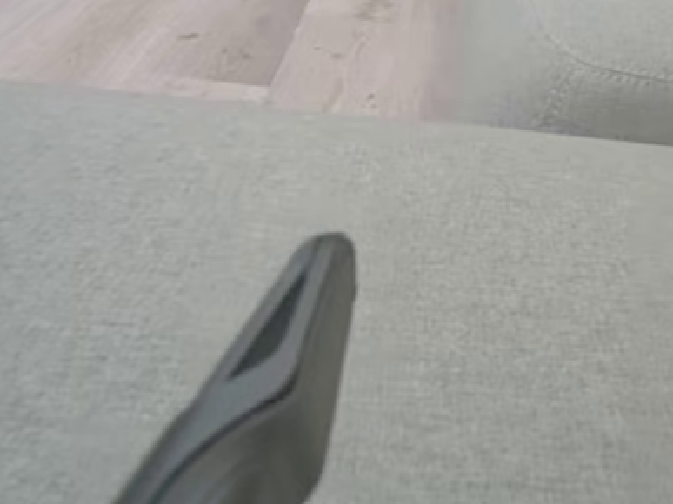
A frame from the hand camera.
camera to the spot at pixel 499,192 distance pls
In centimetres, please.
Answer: 31.1
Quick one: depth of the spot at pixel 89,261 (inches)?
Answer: 10.5
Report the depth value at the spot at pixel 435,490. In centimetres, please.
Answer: 19.4
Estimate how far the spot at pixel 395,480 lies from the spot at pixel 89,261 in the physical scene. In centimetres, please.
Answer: 12.0
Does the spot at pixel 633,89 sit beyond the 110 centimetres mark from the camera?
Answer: no
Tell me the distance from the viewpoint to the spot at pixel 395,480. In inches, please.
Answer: 7.7
